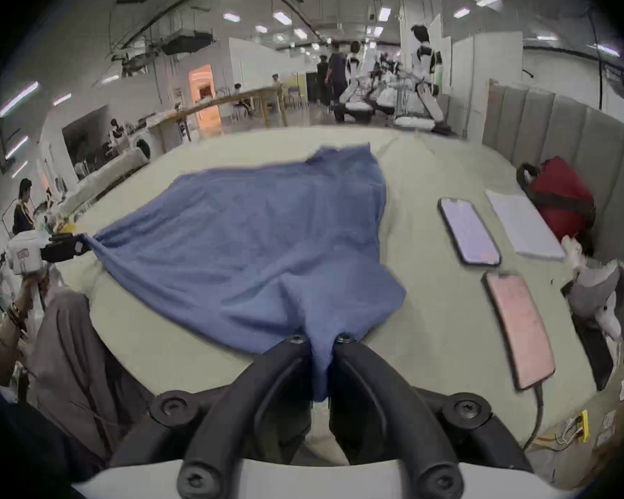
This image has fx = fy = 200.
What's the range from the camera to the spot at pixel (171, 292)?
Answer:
about 9 in
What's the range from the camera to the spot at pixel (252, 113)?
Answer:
about 215 in
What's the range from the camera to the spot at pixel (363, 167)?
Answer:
about 17 in
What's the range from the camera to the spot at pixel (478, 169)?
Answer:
about 18 in
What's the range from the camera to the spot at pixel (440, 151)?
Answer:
about 22 in
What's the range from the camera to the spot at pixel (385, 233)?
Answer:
about 12 in
